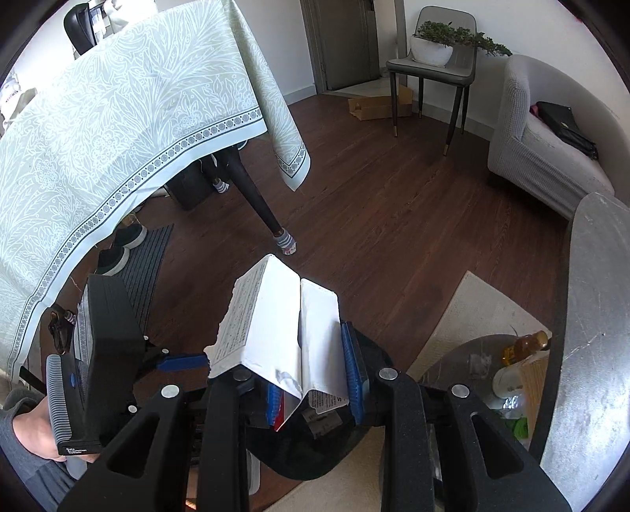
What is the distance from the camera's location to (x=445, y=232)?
0.73 m

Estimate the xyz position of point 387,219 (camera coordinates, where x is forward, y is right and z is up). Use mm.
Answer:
(796, 251, 156)

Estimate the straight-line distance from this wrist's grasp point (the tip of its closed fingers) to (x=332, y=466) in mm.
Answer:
225

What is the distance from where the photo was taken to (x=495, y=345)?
38.3 centimetres

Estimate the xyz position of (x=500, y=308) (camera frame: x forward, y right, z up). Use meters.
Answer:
(0.547, 0.545, -0.125)

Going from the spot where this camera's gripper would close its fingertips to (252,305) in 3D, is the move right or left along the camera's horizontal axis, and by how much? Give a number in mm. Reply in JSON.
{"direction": "left", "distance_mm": 27}

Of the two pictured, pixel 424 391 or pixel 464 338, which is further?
pixel 464 338

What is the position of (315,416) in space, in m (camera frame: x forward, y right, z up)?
(0.477, 0.003, -0.347)

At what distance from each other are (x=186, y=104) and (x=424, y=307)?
0.69 m

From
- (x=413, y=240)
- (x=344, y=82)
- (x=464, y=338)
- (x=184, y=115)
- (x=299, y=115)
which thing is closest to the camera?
(x=184, y=115)

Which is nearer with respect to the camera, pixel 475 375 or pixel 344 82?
pixel 475 375

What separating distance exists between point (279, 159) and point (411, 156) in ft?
2.74

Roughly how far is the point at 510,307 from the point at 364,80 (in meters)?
2.45

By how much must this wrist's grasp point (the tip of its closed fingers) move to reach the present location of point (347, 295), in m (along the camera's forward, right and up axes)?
(0.530, 0.091, -0.048)

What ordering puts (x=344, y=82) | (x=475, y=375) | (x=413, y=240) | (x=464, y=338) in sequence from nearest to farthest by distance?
(x=475, y=375)
(x=464, y=338)
(x=413, y=240)
(x=344, y=82)

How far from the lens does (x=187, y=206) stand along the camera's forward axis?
99.1 cm

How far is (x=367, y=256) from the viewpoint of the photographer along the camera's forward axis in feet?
2.37

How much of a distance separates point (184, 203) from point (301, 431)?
1011 millimetres

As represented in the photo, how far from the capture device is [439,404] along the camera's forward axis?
0.207 feet

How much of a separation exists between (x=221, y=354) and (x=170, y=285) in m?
0.85

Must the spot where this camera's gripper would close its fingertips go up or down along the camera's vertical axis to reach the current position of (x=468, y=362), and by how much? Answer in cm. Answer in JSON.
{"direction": "down", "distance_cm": 15.6}

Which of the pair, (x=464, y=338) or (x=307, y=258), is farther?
(x=307, y=258)

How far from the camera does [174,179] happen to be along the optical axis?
2.799 ft

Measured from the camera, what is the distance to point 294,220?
85.2cm

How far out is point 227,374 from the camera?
0.07 meters

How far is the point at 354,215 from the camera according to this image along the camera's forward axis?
32.55 inches

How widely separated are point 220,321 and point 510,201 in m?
1.22
